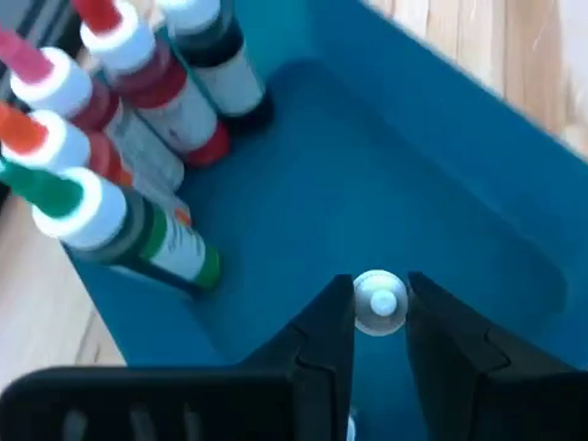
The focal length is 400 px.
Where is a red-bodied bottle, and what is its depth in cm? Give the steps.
Pixel: (150, 79)
Edges: (124, 97), (176, 58)
Apparent size = √((176 - 124)² + (97 - 58)²) = 65 px
True size ≈ 3.1 cm
Distance = focal length × true size / apparent size = 400 × 3.1 / 65 = 19.1 cm
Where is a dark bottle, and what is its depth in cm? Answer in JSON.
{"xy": [203, 28], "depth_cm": 18.8}
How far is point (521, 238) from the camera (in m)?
0.212
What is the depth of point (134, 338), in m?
0.160
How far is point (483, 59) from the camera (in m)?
0.259
